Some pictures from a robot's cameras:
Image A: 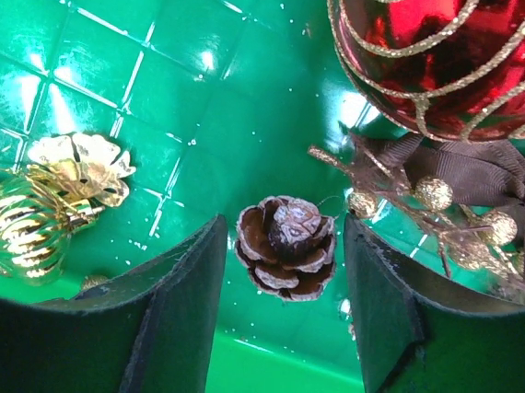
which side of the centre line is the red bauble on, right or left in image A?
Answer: Right
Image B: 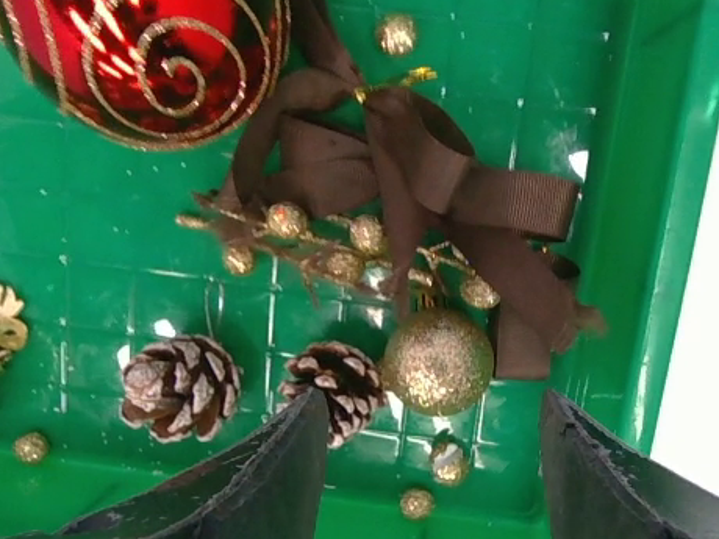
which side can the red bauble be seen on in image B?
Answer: Left
